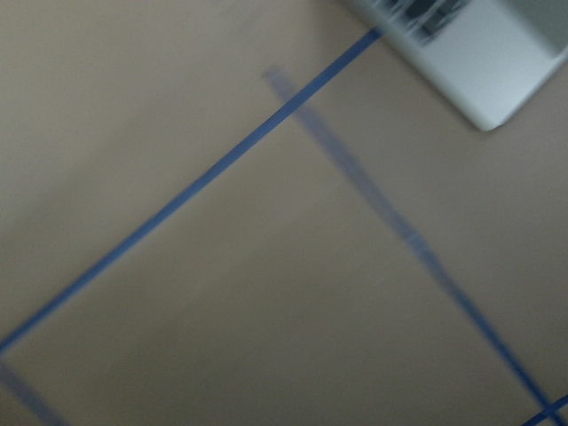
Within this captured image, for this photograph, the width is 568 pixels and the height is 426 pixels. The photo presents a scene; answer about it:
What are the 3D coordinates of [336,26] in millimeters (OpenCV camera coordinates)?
(46, -166, 362)

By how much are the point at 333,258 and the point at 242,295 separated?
0.310 feet

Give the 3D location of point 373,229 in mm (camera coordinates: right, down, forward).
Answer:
(84, 13, 389)

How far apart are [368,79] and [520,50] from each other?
0.443 feet

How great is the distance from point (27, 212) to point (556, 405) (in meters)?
0.553

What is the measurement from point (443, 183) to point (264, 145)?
6.63 inches

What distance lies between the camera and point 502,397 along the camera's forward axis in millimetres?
414

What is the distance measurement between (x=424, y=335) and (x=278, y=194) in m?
0.199

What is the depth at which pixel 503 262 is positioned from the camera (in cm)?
39.2

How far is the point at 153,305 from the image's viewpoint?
40.1cm

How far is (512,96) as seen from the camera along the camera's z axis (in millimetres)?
368

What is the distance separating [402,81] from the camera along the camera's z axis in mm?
369

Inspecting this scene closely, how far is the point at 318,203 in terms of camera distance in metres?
0.386

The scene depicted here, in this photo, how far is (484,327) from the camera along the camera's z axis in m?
0.403

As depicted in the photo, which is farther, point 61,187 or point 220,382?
point 220,382

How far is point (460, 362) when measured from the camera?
408mm

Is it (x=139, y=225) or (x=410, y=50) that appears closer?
(x=410, y=50)

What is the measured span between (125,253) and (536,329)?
1.326 ft

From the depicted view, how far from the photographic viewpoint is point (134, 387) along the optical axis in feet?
1.356

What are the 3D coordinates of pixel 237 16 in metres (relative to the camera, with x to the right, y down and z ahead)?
(-0.041, -0.174, 0.361)

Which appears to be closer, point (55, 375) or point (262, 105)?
point (262, 105)
